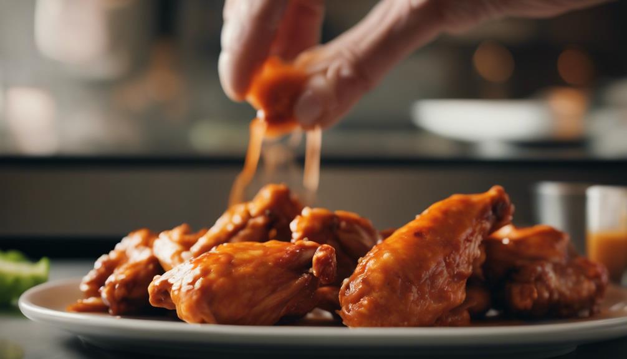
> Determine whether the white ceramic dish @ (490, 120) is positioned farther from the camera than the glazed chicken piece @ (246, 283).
yes
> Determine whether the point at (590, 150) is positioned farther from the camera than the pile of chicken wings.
yes
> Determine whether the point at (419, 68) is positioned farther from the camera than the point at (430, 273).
yes
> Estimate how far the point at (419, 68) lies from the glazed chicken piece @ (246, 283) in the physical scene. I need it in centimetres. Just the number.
89
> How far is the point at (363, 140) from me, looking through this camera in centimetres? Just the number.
131
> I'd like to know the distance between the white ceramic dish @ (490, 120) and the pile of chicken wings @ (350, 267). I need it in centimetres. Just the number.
82
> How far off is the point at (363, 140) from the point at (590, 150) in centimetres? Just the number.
28
